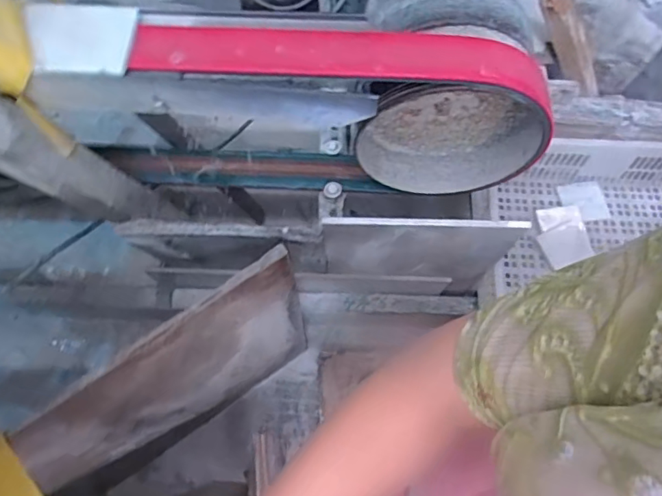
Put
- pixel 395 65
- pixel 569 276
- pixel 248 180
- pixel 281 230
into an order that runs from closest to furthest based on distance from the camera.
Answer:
pixel 569 276
pixel 395 65
pixel 281 230
pixel 248 180

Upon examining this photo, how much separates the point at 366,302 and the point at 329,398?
0.262 metres

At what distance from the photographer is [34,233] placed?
139.4 cm

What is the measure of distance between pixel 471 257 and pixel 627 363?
0.696 meters

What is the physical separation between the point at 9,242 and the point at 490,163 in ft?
4.105

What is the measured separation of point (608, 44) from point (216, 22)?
1.180 metres

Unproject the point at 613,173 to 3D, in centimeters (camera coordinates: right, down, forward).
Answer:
(66.5, -17.5, 118.3)

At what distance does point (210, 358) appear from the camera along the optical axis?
818mm

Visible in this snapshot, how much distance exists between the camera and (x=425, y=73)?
0.597m

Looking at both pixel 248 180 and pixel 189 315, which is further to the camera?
pixel 248 180

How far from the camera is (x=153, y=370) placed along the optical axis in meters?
0.706

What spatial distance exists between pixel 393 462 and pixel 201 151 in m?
0.722

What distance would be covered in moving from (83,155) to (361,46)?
41.3 centimetres

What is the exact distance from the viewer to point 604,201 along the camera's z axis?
118.4 centimetres

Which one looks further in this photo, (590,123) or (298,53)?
(590,123)

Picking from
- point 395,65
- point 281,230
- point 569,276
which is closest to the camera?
point 569,276

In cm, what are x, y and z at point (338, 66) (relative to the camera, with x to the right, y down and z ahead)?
(0.9, -21.6, 59.5)

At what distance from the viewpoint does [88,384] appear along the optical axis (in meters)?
0.620

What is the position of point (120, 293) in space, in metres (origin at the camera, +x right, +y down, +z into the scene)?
(-0.468, 0.101, 1.114)

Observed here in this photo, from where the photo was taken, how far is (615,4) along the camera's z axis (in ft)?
4.281

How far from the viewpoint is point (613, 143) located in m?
1.077

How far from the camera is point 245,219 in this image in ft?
4.271
